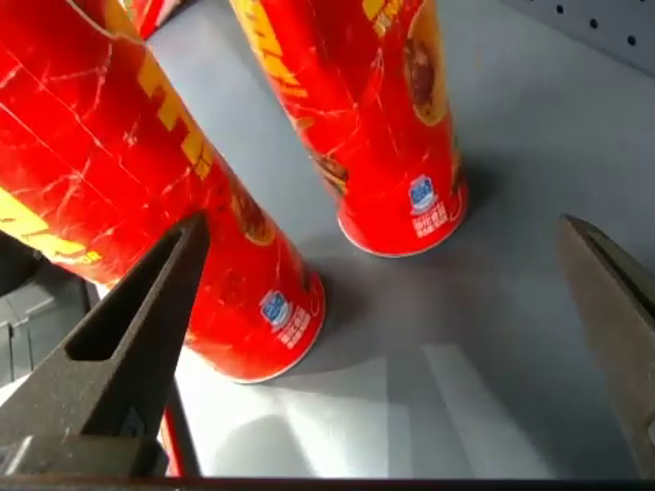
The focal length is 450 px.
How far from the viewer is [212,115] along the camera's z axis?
0.34m

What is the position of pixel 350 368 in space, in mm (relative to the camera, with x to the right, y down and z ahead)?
(10, 55, 197)

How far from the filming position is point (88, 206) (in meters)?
0.11

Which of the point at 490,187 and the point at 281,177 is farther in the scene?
the point at 281,177

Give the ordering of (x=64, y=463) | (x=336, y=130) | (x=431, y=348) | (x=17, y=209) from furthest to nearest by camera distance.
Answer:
(x=431, y=348)
(x=336, y=130)
(x=17, y=209)
(x=64, y=463)

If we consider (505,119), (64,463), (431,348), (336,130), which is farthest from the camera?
(505,119)

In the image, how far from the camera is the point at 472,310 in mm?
191

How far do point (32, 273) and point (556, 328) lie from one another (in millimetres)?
540

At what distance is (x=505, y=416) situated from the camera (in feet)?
0.54

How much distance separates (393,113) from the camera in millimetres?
147

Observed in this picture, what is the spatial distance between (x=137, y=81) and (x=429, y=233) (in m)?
0.14

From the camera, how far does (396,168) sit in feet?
0.54

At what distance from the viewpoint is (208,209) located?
0.13 meters

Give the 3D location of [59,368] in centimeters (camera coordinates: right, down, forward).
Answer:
(-4.5, 2.1, 7.6)

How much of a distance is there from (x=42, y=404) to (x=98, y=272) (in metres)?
0.07

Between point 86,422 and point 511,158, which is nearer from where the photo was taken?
point 86,422

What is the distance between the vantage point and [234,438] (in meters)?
0.20

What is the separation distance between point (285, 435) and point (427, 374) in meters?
0.07

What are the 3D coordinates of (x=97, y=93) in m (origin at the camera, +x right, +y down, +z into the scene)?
(-0.051, -0.034, 0.101)

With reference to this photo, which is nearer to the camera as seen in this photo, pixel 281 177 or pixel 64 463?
pixel 64 463

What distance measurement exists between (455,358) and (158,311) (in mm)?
130

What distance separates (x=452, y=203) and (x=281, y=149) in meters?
0.13

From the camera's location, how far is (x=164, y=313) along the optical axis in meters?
0.10
